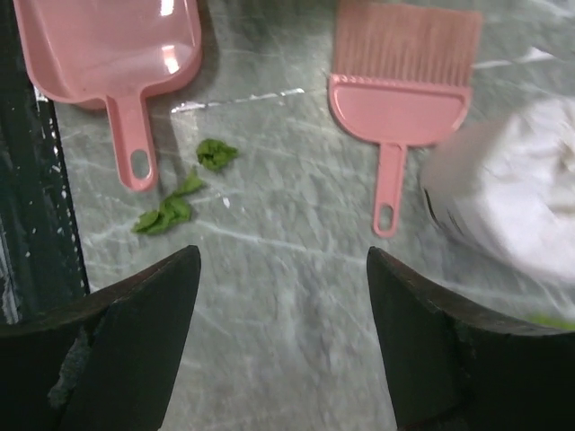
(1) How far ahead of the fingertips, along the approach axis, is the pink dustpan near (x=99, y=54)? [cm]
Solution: 21.1 cm
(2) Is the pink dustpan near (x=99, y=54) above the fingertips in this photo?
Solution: yep
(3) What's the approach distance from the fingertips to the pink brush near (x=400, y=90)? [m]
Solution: 0.192 m
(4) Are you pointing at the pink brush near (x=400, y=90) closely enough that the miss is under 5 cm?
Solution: nope
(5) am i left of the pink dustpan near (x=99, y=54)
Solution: nope
